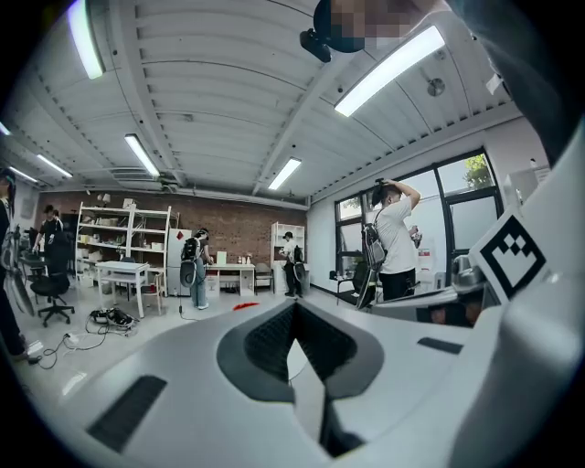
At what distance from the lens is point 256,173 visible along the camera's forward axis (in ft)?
9.540

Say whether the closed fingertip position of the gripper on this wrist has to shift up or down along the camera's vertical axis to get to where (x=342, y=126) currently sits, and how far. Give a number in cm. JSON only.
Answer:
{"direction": "up", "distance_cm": 153.2}

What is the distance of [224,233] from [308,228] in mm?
2576

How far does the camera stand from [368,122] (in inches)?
56.73

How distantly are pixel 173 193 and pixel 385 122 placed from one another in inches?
176.60

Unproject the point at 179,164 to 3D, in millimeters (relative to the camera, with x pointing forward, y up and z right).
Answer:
(2244, 1434, -2411)

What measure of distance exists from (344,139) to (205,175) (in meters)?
3.079

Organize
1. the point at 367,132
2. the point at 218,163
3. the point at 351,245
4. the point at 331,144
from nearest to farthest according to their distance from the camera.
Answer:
the point at 367,132
the point at 331,144
the point at 218,163
the point at 351,245

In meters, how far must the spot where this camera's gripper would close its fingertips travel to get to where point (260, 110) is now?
2.041

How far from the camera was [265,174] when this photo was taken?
8.752 feet

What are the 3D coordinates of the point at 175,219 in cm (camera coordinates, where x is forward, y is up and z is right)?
(282.3, 32.2, -294.2)

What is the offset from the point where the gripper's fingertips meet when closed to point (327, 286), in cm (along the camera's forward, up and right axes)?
(342.5, -140.8, 90.8)

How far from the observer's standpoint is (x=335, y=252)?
3.484 meters

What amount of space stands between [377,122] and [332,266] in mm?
3201

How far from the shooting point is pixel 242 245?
3.561m

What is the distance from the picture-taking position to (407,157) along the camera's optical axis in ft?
5.783

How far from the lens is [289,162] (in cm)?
200.6

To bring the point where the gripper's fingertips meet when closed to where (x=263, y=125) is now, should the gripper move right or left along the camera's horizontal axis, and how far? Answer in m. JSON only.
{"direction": "left", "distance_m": 0.425}

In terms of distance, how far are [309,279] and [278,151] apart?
10.894 ft

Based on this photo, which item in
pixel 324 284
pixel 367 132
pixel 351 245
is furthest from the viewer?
pixel 324 284

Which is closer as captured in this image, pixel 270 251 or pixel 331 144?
pixel 331 144

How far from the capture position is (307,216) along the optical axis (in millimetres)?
4642

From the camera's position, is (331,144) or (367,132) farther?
(331,144)

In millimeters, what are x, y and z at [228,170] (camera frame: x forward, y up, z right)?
(2721, 1372, -1426)

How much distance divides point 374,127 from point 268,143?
1.624 m

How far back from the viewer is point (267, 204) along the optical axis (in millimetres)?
3878

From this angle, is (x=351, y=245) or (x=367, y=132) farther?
(x=351, y=245)
